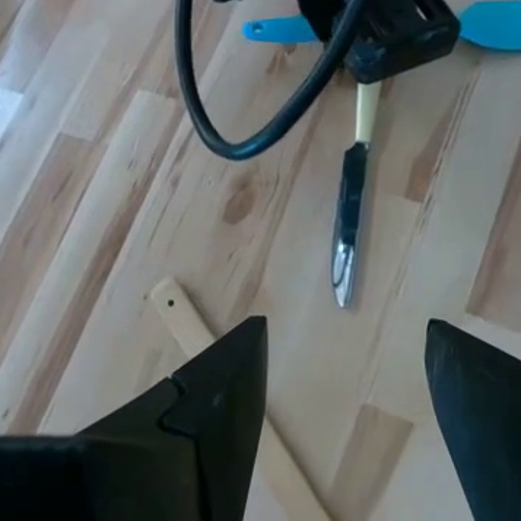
### Compared with the left side of the image, does the right side show less or more of the small knife near 346,238?
(a) less
(b) more
(b)

### Dragging the small knife near 346,238 to the right in the image: toward the centre or away from the centre?
(a) toward the centre
(b) away from the centre
(b)

